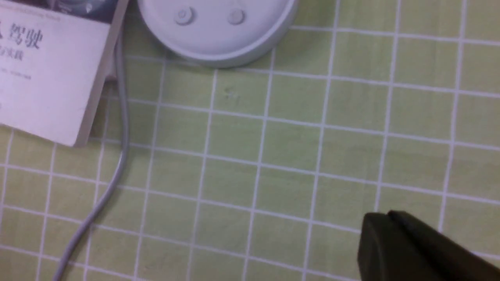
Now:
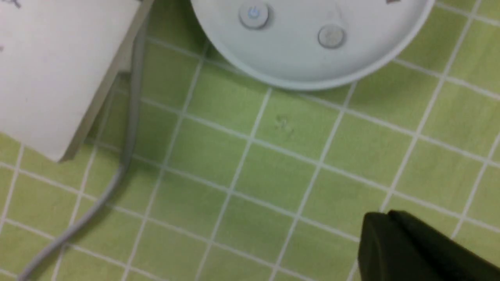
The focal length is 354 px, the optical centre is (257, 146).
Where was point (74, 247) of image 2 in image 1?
[99, 227]
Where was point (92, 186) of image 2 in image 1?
[104, 174]
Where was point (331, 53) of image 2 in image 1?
[241, 28]
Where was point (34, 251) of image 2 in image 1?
[70, 235]
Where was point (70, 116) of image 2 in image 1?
[76, 114]
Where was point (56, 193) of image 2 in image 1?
[81, 186]
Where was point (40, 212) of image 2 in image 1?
[71, 203]
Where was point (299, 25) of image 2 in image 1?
[215, 16]
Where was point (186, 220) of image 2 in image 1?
[176, 184]
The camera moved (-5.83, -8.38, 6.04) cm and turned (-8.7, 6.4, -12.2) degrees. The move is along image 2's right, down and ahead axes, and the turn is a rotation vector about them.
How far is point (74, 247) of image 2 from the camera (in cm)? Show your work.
In image 1: (99, 227)
Lens distortion: small
With the camera's turn undone = (99, 227) rotated by (8.7, -6.4, 12.2) degrees = (43, 135)
Disparity in y = 135 - 247 = -112 px
Pixels from centre = 135 - 146 = -11 px
Depth = (focal length × move down - pixels from centre × move ahead) / disparity = (354 × (-8.38) - (-11) × 6.04) / (-112) = (-2966.52 - (-66.44)) / (-112) = -2900.08 / (-112) = 25.9 cm
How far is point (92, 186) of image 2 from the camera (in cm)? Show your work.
In image 1: (104, 174)
Lens distortion: small
With the camera's turn undone = (104, 174) rotated by (8.7, -6.4, 12.2) degrees = (57, 81)
Disparity in y = 81 - 186 = -105 px
Pixels from centre = 81 - 146 = -65 px
Depth = (focal length × move down - pixels from centre × move ahead) / disparity = (354 × (-8.38) - (-65) × 6.04) / (-105) = (-2966.52 - (-392.6)) / (-105) = -2573.92 / (-105) = 24.5 cm
